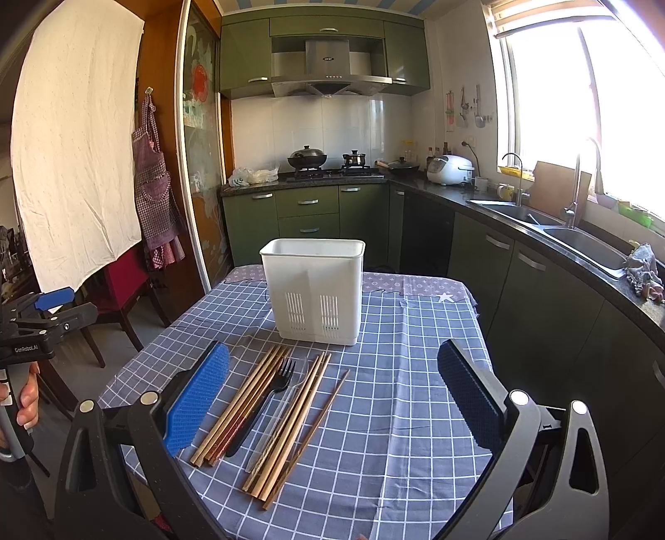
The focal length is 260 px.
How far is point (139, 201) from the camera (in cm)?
104.3
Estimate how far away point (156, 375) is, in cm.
32.6
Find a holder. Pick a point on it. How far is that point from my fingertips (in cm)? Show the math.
Where the fingertips would meet: pixel (332, 344), depth ≈ 12.9 cm
Holder: pixel (316, 287), depth ≈ 35.1 cm
Ahead = object depth − fingertip depth = 35.1 − 12.9 = 22.2 cm
Right of the fingertips ≈ -2.1 cm
Down from the fingertips ≈ -1.9 cm
Straight-line distance = √(ahead² + right² + down²) = √(22.2² + (-2.1)² + (-1.9)²) = 22.4 cm
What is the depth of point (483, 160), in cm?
139.5
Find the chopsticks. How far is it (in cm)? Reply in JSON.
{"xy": [249, 399], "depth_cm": 30.0}
